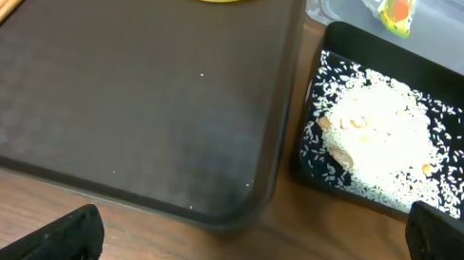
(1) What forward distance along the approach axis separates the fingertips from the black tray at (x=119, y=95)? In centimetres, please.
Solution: Ignoring sideways offset, the black tray at (x=119, y=95) is ahead of the fingertips along the approach axis by 18.9 centimetres.
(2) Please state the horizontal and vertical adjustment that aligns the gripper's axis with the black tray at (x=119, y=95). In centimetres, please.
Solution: In the gripper frame, pointing the fingers straight at the black tray at (x=119, y=95) calls for a shift of 11.8 centimetres left and 2.7 centimetres down.
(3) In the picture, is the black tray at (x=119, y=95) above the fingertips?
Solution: Yes.
